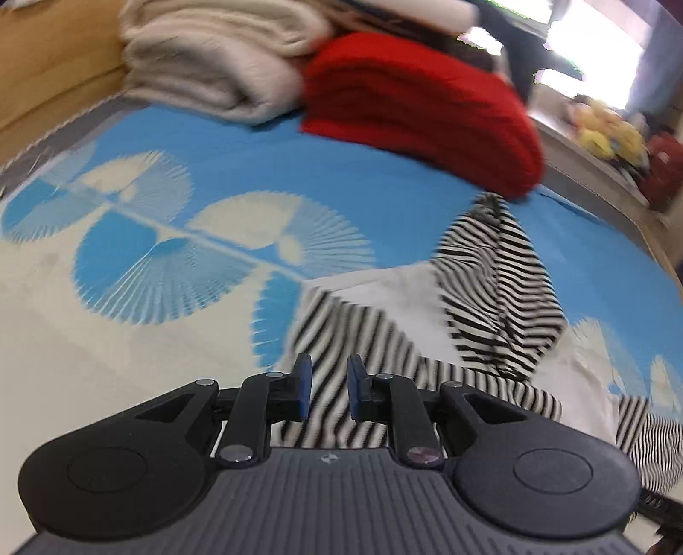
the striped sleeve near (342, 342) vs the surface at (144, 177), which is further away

The surface at (144, 177) sits farther back.

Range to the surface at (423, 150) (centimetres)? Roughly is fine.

Roughly 67 cm.

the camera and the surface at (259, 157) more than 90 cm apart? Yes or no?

no

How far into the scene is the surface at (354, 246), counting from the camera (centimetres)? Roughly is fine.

Estimated at 46 cm.

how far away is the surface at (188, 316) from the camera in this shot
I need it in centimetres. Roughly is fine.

I'd estimate 34 cm.

